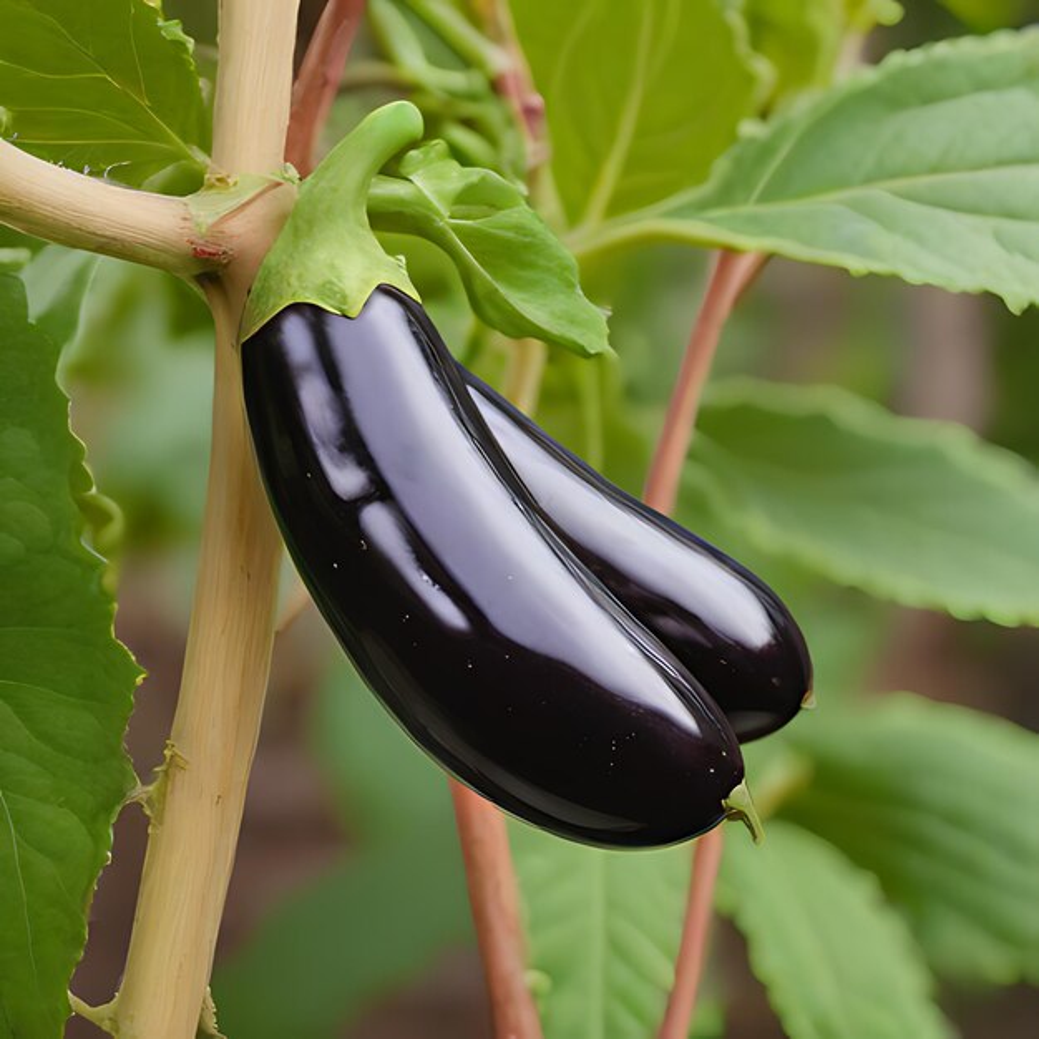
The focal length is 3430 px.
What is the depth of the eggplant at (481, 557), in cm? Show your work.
Edges: (266, 325), (656, 848)
Real size ≈ 15.8 cm
Size in pixels = √((656 - 266)² + (848 - 325)²) = 652 px
Distance from the camera = focal length × real size / size in pixels = 3430 × 15.8 / 652 = 83.1 cm
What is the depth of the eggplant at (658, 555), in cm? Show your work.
Edges: (466, 370), (780, 729)
Real size ≈ 12.4 cm
Size in pixels = √((780 - 466)² + (729 - 370)²) = 477 px
Distance from the camera = focal length × real size / size in pixels = 3430 × 12.4 / 477 = 89.2 cm
